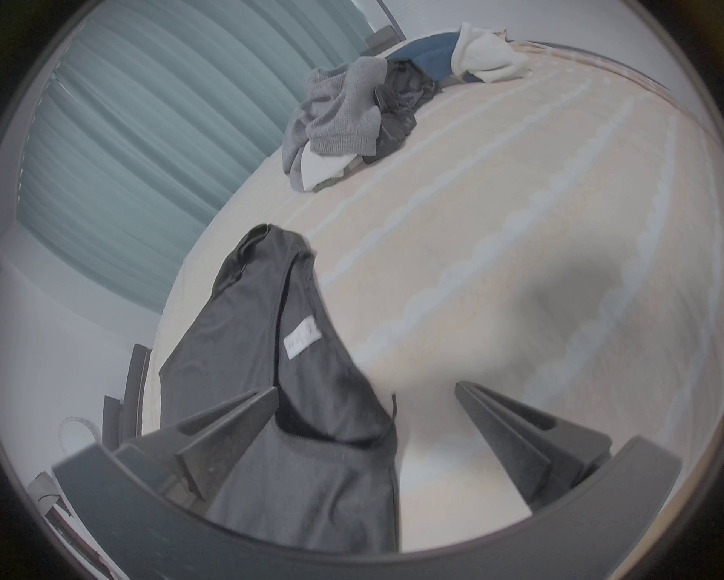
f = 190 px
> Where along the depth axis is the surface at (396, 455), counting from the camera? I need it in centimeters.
About 8.7 cm.
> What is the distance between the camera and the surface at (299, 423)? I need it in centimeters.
About 12.0 cm.
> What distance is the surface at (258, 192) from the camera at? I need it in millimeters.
About 522 mm.
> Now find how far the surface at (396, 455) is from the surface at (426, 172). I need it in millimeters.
About 227 mm.
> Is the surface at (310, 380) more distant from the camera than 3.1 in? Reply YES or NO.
YES.
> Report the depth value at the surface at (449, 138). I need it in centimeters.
About 17.7 cm.
